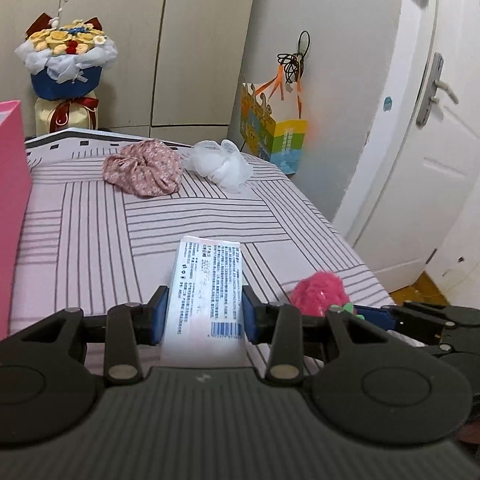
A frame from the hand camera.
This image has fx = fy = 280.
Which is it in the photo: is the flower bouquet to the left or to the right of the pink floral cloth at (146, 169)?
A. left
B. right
A. left

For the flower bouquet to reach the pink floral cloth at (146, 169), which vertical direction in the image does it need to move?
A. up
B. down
B. down

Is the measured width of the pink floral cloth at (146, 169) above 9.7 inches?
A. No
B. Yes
A. No

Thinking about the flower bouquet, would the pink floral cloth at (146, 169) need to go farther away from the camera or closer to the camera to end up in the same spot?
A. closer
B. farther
B. farther

